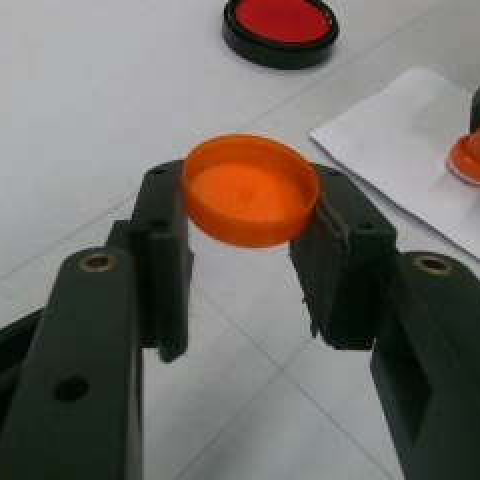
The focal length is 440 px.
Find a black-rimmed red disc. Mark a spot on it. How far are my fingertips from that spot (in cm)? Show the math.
Where the fingertips would meet: pixel (231, 221), depth: about 10.8 cm
Black-rimmed red disc: pixel (281, 33), depth: about 24.6 cm
Ahead = object depth - fingertip depth = 24.6 - 10.8 = 13.8 cm
Right of the fingertips: about 3.4 cm
Down from the fingertips: about -11.3 cm
Distance = sqrt(ahead^2 + right^2 + down^2) = sqrt(13.8^2 + 3.4^2 + (-11.3)^2) = 18.2 cm
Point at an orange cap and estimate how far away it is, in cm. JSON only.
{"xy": [475, 167], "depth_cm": 20.3}
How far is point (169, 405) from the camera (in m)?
0.140
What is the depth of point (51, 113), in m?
0.211
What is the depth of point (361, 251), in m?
0.083
